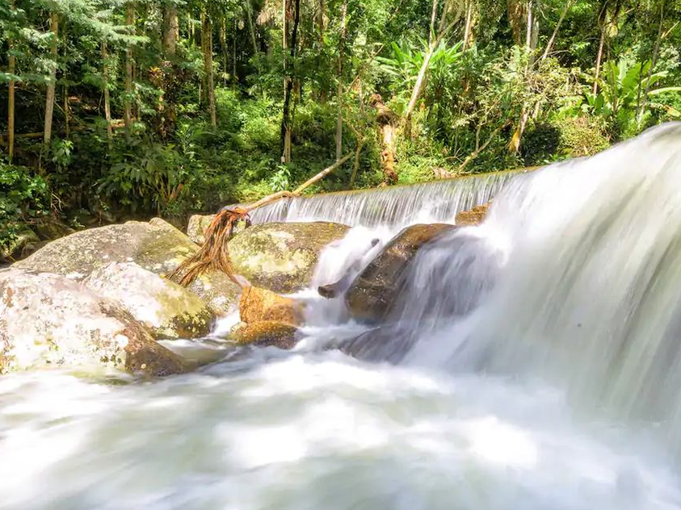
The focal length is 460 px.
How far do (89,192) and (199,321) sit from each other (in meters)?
8.06

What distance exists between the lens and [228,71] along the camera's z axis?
67.3 ft

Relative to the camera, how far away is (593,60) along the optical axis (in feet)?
61.2

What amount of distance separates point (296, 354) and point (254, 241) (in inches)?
118

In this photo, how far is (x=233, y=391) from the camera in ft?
11.4

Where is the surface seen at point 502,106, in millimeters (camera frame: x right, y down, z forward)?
(5098, -4665, 14510)

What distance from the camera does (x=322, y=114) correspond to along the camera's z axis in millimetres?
14701

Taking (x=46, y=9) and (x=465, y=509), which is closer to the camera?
(x=465, y=509)

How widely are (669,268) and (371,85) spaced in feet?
40.6

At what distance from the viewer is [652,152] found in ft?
15.7

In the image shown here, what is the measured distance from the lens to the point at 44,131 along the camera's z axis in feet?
34.9

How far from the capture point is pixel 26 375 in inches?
139

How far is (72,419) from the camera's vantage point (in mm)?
2848

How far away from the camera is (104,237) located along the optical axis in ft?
23.3

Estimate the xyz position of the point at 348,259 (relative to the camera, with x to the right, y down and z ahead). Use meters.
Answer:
(0.12, 0.07, 6.92)

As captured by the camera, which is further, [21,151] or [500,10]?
[500,10]

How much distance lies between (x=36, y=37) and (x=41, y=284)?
706cm

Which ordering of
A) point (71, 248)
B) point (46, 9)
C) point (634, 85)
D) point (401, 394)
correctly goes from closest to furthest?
point (401, 394) → point (71, 248) → point (46, 9) → point (634, 85)

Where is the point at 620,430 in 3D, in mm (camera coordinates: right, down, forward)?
(1654, 1041, 2691)

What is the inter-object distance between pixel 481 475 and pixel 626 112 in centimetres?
1621

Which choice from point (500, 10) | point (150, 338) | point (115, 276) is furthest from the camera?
point (500, 10)

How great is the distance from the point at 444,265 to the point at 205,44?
1332cm

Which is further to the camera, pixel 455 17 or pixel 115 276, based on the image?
pixel 455 17
